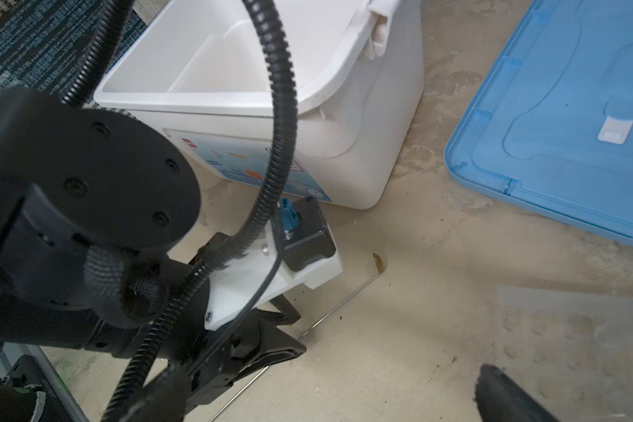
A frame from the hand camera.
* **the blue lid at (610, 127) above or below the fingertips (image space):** above
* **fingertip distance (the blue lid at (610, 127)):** 32.4 centimeters
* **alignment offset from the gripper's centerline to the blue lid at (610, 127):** 24.9 centimeters right and 3.3 centimeters up
